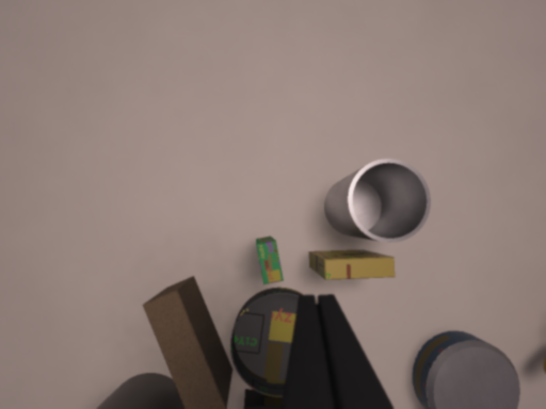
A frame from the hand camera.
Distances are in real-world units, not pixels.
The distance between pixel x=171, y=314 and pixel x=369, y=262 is 6 inches.
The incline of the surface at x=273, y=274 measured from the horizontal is 0°.
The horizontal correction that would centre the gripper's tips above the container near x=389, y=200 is 4 inches.
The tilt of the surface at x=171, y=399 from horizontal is 86°.
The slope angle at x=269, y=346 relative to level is 0°.
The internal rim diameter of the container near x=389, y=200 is 2 inches.
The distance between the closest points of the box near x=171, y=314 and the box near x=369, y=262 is 4 inches.
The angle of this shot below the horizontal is 85°.
